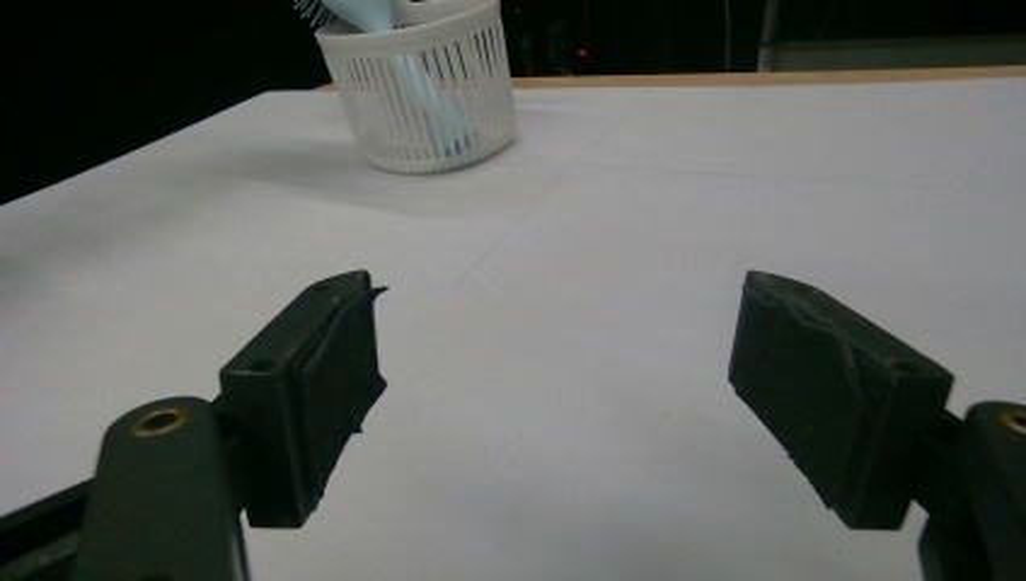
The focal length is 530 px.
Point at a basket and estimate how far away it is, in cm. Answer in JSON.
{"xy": [417, 76], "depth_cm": 31.5}
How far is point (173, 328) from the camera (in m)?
0.264
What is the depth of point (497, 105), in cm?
34.9
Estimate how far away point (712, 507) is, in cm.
14.4
